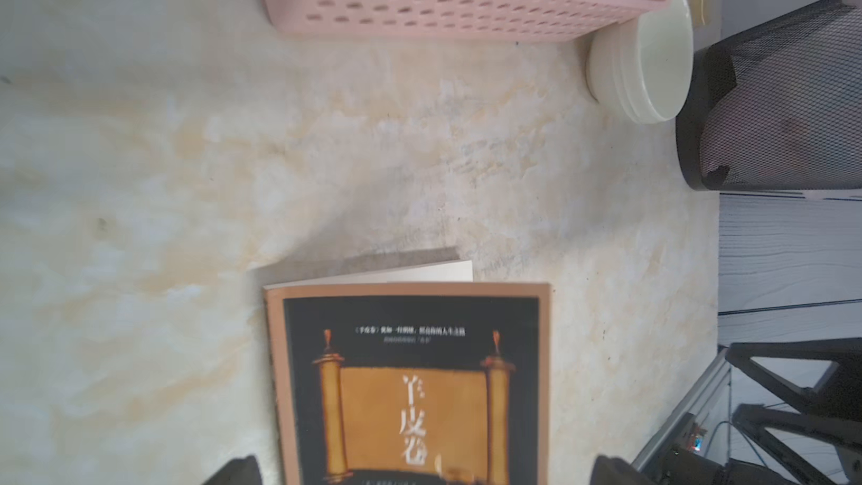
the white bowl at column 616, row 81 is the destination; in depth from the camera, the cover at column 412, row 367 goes farther
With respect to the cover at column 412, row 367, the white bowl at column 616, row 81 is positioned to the right in the frame.
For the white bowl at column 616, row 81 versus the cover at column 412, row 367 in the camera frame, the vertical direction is up.
